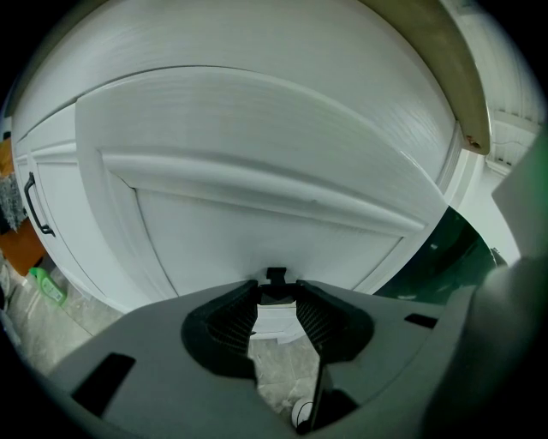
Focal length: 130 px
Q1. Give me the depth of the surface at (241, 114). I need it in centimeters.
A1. 4.1 cm

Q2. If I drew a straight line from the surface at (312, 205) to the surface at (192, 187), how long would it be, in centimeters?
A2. 6.4 cm

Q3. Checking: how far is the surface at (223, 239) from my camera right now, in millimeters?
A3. 83 mm

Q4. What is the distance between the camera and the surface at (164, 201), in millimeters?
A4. 62 mm

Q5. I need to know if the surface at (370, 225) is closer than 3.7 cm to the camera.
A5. No

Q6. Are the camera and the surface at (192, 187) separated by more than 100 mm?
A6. No

